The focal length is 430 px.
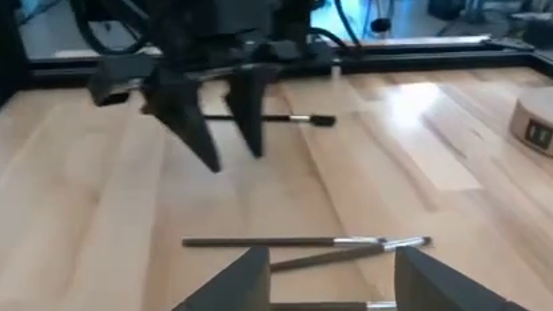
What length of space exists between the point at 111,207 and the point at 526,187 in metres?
0.35

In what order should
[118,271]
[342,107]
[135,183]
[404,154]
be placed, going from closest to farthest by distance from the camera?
1. [118,271]
2. [135,183]
3. [404,154]
4. [342,107]

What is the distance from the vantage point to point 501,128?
1.524 feet

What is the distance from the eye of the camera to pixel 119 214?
0.34m

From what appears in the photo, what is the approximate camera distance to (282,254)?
29.4 centimetres

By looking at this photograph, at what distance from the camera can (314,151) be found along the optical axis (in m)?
0.42

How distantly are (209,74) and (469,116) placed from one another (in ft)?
1.01

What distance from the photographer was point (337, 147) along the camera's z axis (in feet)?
1.41

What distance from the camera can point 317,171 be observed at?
38.9cm

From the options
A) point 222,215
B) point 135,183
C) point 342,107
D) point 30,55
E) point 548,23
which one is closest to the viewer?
point 222,215

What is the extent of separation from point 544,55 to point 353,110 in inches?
14.13

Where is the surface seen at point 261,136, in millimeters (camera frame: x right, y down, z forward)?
(-13, -16, 393)

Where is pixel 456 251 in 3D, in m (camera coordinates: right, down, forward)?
(0.126, 0.067, 0.293)

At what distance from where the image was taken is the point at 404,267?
0.10m

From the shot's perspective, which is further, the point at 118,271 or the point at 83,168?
the point at 83,168

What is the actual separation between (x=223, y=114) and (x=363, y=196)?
216 millimetres

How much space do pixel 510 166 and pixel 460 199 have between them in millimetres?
87

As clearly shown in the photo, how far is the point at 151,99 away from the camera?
356 mm

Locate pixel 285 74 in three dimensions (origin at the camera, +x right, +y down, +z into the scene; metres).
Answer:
(0.013, -0.110, 0.602)

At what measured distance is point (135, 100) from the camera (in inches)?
21.37

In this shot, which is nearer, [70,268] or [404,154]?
[70,268]

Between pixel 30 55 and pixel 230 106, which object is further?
pixel 30 55

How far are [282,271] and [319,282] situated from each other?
26 mm
